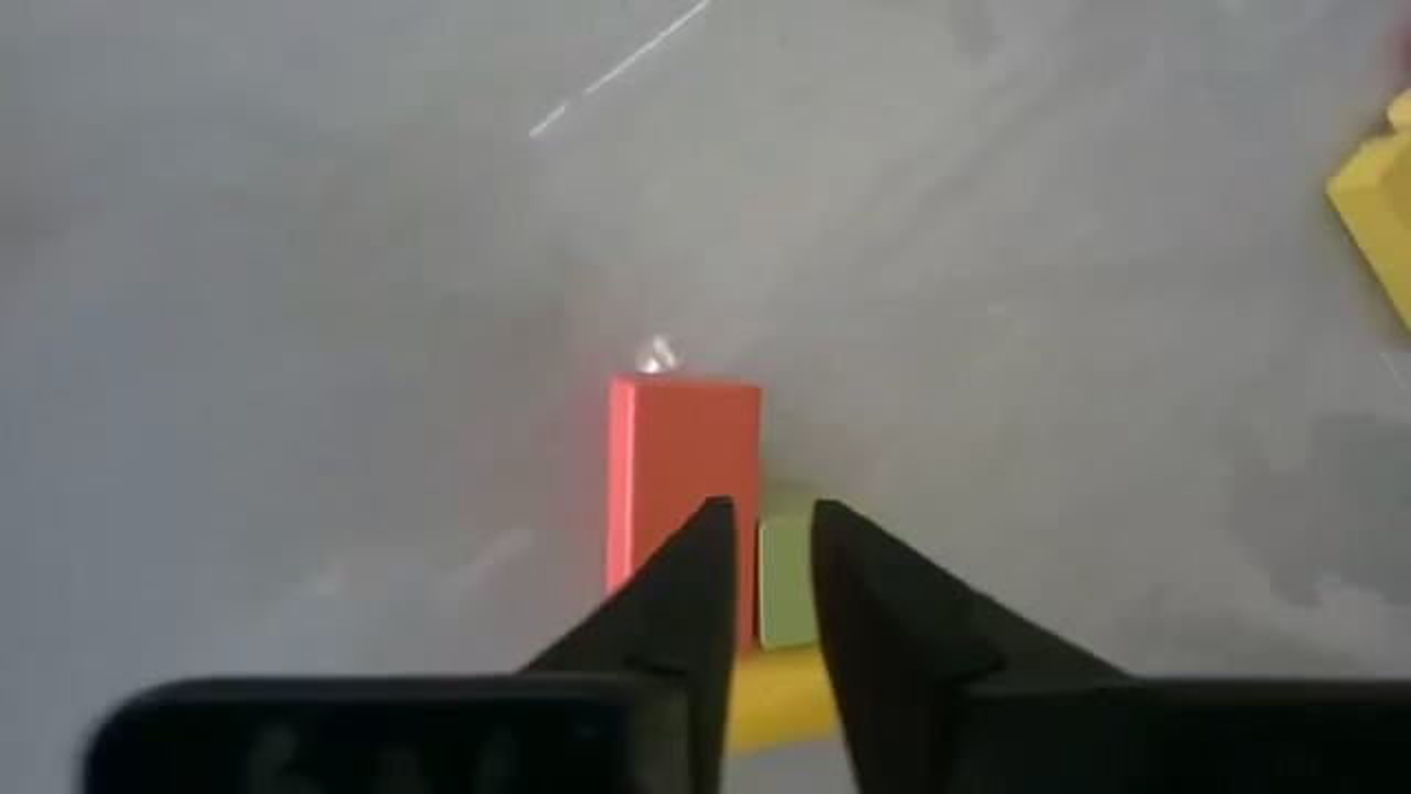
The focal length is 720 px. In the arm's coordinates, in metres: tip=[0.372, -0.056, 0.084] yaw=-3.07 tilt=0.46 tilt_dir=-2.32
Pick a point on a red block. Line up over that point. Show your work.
Red block: pixel (684, 431)
Going straight down, the gripper lands at: (686, 484)
Error right in the image ~ -0.001 m
Error up in the image ~ 0.011 m
Image right, in the arm's axes = (cos(yaw), sin(yaw)) = (cos(-3.07), sin(-3.07)) = (-0.997, -0.072)
Image up, in the arm's axes = (-sin(yaw), cos(yaw)) = (0.072, -0.997)
Move = error right * image right + error up * image up = -0.001 * (-0.997, -0.072) + 0.011 * (0.072, -0.997) = (0.002, -0.011) m
Target = tip + move = (0.372, -0.056) + (0.002, -0.011) = (0.374, -0.067) m
Length of the move = sqrt(0.002**2 + (-0.011)**2) = 0.011 m
Lined up before the move (within 0.02 m)? 0.011 < 0.02, so yes
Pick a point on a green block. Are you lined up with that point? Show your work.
Green block: pixel (785, 510)
Going straight down, the gripper lands at: (686, 484)
Error right in the image ~ 0.025 m
Error up in the image ~ -0.009 m
Image right, in the arm's axes = (cos(yaw), sin(yaw)) = (cos(-3.07), sin(-3.07)) = (-0.997, -0.072)
Image up, in the arm's axes = (-sin(yaw), cos(yaw)) = (0.072, -0.997)
Move = error right * image right + error up * image up = 0.025 * (-0.997, -0.072) + (-0.009) * (0.072, -0.997) = (-0.026, 0.007) m
Target = tip + move = (0.372, -0.056) + (-0.026, 0.007) = (0.346, -0.049) m
Length of the move = sqrt((-0.026)**2 + 0.007**2) = 0.027 m
Lined up (within 0.02 m)? 0.027 >= 0.02, so no
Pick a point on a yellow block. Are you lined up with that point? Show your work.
Yellow block: pixel (781, 691)
Going straight down, the gripper lands at: (686, 484)
Error right in the image ~ 0.023 m
Error up in the image ~ -0.051 m
Image right, in the arm's axes = (cos(yaw), sin(yaw)) = (cos(-3.07), sin(-3.07)) = (-0.997, -0.072)
Image up, in the arm's axes = (-sin(yaw), cos(yaw)) = (0.072, -0.997)
Move = error right * image right + error up * image up = 0.023 * (-0.997, -0.072) + (-0.051) * (0.072, -0.997) = (-0.027, 0.049) m
Target = tip + move = (0.372, -0.056) + (-0.027, 0.049) = (0.345, -0.007) m
Length of the move = sqrt((-0.027)**2 + 0.049**2) = 0.056 m
Lined up (within 0.02 m)? 0.056 >= 0.02, so no
